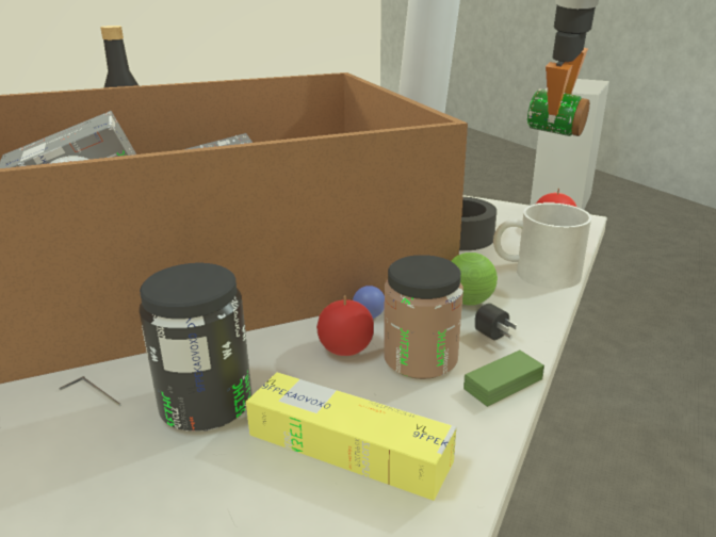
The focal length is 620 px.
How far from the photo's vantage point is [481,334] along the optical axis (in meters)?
0.727

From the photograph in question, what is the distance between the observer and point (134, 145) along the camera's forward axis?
3.216ft

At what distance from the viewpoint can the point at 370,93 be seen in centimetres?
96.3

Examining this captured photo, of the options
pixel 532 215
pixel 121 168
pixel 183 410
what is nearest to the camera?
pixel 183 410

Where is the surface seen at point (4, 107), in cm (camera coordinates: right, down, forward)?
(-49.6, -22.7, 89.6)

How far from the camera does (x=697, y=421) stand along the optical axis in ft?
5.882

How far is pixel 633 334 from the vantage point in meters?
2.219

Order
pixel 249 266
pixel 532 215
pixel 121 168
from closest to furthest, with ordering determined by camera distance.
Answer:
pixel 121 168 < pixel 249 266 < pixel 532 215

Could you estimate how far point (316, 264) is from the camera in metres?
0.737

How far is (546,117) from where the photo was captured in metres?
1.306

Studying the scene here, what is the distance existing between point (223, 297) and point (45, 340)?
0.240 metres

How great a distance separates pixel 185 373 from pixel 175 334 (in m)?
0.041

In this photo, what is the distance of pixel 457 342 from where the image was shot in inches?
25.54

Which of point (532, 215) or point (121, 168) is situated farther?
point (532, 215)

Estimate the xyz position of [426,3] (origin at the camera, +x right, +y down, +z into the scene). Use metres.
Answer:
(0.105, -0.405, 0.950)

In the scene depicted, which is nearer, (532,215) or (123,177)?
(123,177)

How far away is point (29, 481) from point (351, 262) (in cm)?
39.3

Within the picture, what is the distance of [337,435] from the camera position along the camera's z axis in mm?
523

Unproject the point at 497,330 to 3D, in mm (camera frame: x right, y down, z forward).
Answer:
(159, 71, 707)

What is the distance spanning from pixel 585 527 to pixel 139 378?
1221 mm

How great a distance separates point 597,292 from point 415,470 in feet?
7.244

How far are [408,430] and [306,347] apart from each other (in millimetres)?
217
